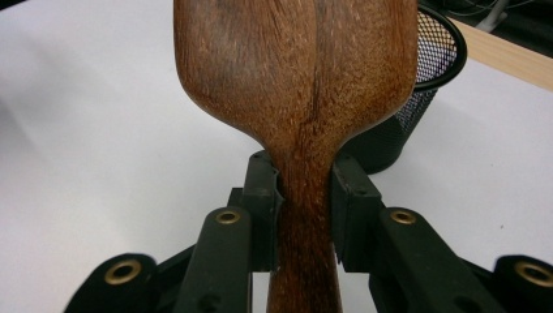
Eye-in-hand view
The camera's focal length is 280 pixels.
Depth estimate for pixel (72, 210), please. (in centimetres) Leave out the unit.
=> 21.8
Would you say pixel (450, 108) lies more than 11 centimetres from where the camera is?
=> Yes
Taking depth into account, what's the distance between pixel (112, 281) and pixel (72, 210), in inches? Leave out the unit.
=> 8.2
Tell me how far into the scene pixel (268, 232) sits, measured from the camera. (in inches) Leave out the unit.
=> 2.8
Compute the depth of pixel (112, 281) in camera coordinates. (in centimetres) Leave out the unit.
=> 5.4
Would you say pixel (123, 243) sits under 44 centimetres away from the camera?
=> Yes
